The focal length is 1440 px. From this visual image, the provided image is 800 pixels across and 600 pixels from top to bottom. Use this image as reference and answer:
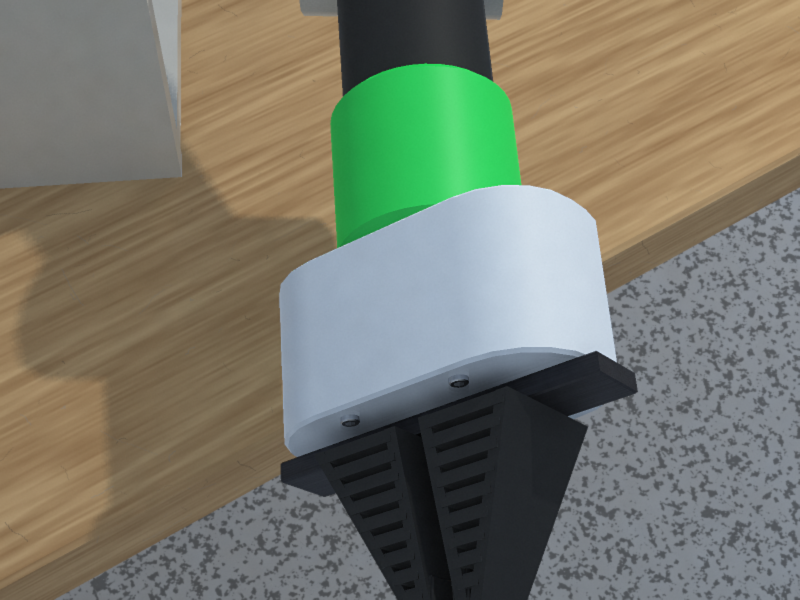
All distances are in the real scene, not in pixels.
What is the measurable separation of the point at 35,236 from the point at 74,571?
0.437 ft

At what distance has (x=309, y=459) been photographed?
0.385 meters

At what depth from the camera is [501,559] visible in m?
0.342

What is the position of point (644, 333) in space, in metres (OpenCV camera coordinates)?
(0.249, 0.034, 1.471)

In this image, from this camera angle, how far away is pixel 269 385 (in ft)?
1.679

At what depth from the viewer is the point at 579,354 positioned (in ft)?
1.125

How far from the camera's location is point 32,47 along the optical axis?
19.72 inches

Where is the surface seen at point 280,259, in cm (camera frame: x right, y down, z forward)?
(-4.5, -1.5, 54.3)

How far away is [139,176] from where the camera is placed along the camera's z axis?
56.3 centimetres

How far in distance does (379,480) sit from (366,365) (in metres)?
0.029

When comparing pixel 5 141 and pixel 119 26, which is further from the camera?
pixel 5 141

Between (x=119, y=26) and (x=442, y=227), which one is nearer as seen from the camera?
(x=442, y=227)

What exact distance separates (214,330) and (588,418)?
3.056 feet

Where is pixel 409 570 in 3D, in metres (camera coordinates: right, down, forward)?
(0.002, 0.065, 0.350)

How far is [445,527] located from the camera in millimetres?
345

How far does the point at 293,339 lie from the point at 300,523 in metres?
0.993

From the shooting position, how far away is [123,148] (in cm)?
54.8

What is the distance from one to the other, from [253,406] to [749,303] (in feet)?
3.505

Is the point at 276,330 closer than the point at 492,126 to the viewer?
No

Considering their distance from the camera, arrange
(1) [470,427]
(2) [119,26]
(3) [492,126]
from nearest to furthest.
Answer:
(1) [470,427] → (3) [492,126] → (2) [119,26]

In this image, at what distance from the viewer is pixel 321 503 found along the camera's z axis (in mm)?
1364

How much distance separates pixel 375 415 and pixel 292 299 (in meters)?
0.042

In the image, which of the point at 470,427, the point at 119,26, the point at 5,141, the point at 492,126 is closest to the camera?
the point at 470,427
